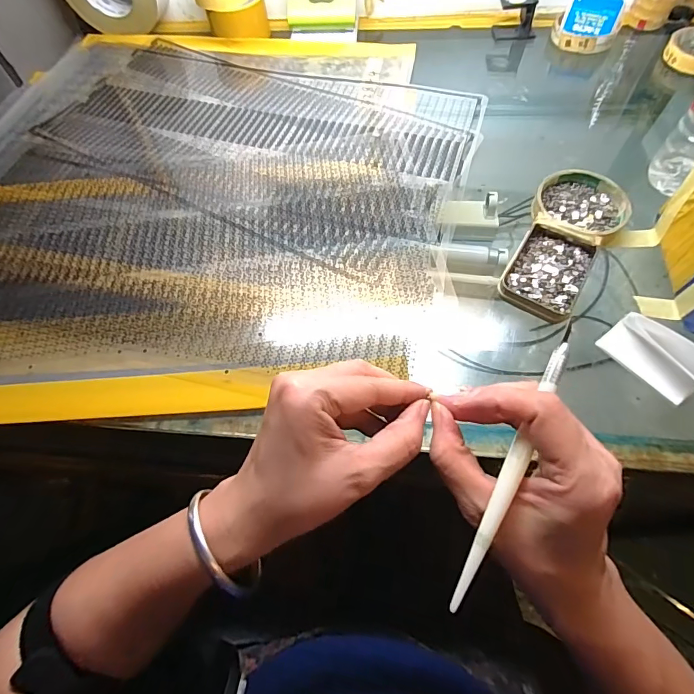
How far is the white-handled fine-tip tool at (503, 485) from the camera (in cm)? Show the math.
Opposite edges: (572, 322), (449, 612)
Real size across the line of sight ≈ 15.6 cm
Apparent size = √((572 − 449)² + (612 − 322)²) = 315 px
Focal length ≈ 420 px
Distance = focal length × real size ÷ apparent size = 420 × 15.6 ÷ 315 = 20.8 cm
